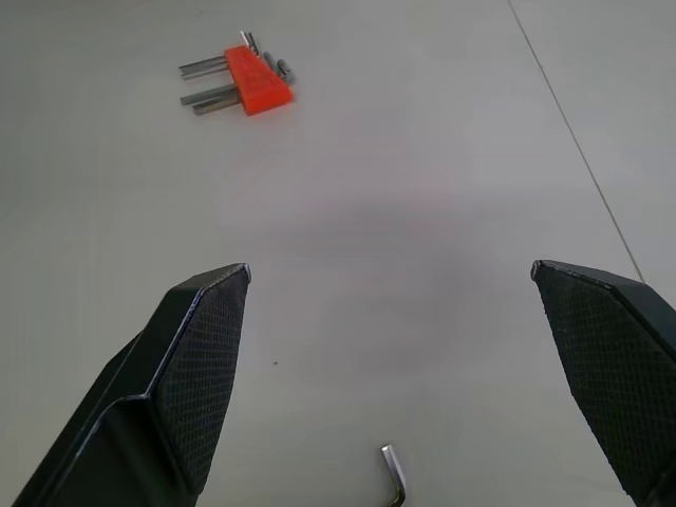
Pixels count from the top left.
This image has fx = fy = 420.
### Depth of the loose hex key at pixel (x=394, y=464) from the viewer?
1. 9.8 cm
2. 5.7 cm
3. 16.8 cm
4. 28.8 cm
3

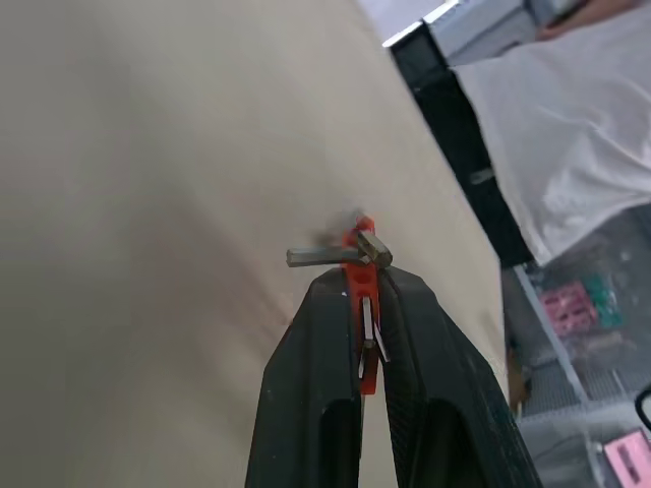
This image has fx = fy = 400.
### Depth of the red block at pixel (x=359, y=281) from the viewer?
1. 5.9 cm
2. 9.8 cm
2

